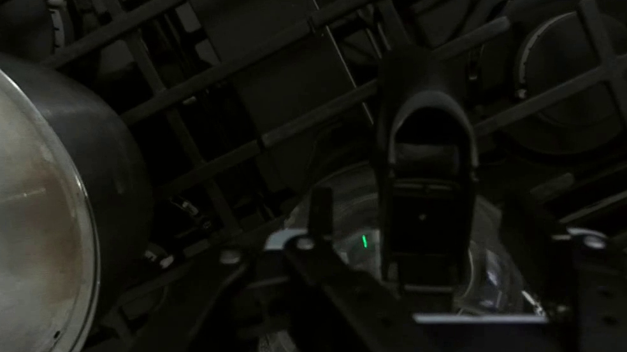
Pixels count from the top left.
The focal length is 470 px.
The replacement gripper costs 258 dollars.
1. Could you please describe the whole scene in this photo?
This is a dark close-up view past the black parts of a gripper, with a round metal container partly visible on the left. Behind them is a dark grid of bars, with a clear, shiny object partly hidden behind the gripper. A small bright green mark shows near the middle.
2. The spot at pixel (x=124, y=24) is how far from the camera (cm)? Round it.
28 cm
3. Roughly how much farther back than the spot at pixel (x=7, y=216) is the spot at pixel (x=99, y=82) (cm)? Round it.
11 cm
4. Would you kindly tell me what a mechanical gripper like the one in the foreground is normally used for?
Grasping and holding objects
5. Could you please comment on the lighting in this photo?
The photo is very dimly lit, with much of it in deep shadow.
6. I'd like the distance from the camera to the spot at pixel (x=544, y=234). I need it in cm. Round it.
13 cm
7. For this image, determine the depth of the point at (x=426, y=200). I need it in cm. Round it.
16 cm
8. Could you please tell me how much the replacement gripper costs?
258 dollars
